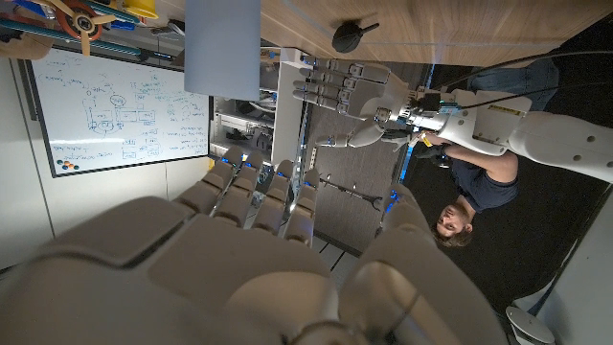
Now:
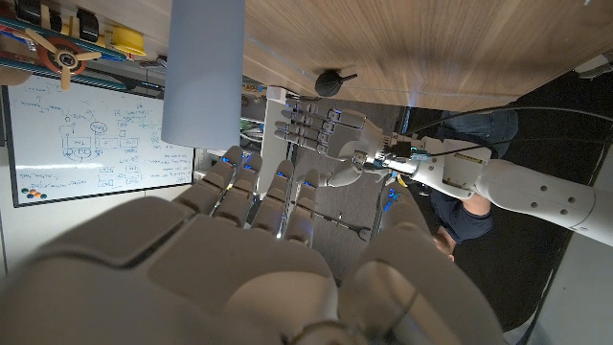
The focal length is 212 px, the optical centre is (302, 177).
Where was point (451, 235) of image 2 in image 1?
[471, 204]
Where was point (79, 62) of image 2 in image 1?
[96, 26]
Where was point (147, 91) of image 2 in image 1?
[159, 62]
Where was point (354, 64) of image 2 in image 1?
[376, 12]
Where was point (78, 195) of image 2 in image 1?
[106, 166]
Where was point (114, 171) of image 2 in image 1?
[136, 143]
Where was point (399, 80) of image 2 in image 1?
[425, 29]
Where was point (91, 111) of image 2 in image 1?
[109, 84]
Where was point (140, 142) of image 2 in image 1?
[157, 114]
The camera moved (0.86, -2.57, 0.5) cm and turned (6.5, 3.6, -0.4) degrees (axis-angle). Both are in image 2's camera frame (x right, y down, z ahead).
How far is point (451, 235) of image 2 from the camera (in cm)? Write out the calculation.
Same point in image 1: (471, 204)
Lens distortion: small
With the camera's turn undone = (471, 204) rotated by (-6.5, -3.6, 0.4) degrees = (453, 228)
Shift in y = 228 - 235 = -7 px, too small to triangulate
Estimated depth: about 115.6 cm
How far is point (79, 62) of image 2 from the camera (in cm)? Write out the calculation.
Same point in image 1: (96, 26)
Lens distortion: small, but non-square pixels can throw off triangulation
Estimated depth: about 51.7 cm
